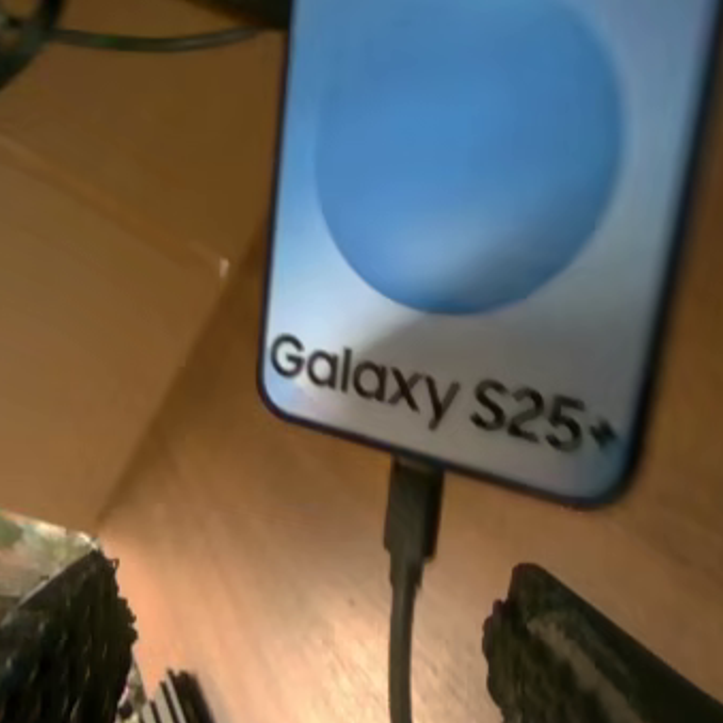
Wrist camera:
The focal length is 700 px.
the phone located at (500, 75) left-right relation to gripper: right
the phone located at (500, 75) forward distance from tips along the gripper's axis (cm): 5.0
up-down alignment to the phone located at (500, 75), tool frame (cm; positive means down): -6.3
